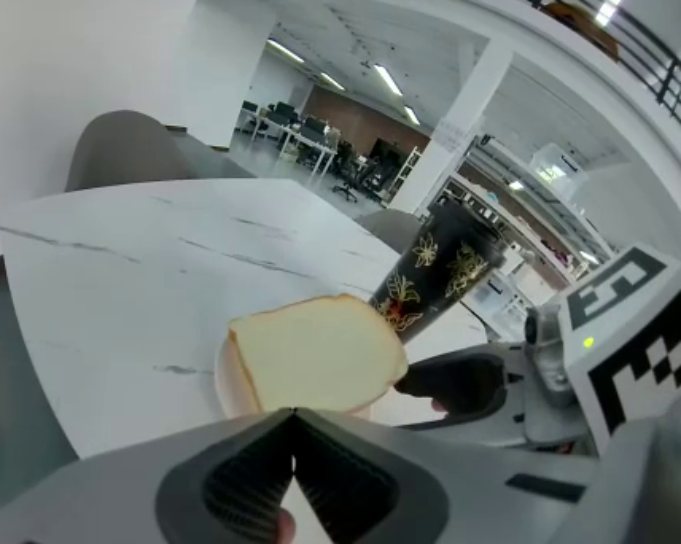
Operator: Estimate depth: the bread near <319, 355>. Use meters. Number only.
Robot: 0.169
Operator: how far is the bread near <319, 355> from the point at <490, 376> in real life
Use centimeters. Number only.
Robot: 12.9
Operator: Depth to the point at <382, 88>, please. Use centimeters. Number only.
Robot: 475.8
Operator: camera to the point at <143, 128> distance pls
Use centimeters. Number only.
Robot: 46.5
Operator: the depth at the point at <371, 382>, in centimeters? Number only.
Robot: 16.5
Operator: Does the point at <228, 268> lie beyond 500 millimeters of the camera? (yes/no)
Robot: No.
